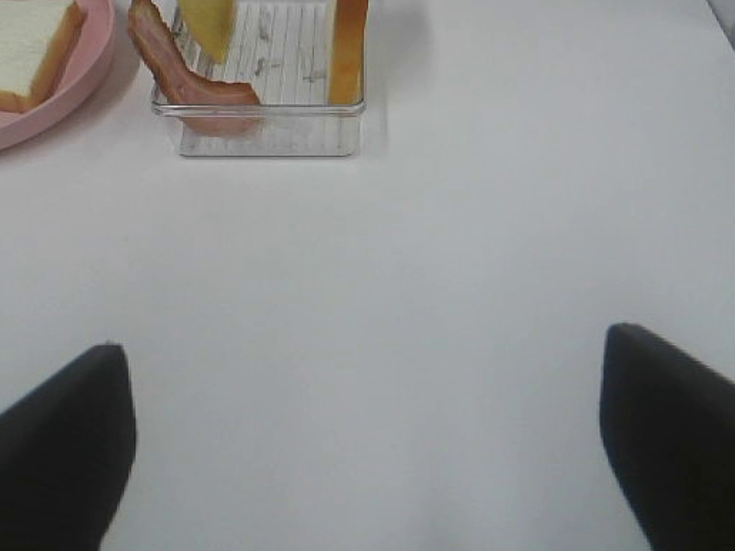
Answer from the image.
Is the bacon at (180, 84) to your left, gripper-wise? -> Yep.
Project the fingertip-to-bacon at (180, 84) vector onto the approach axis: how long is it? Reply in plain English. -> Depth-wise, along the approach, the bacon at (180, 84) lies in front of the fingers by 34.9 cm.
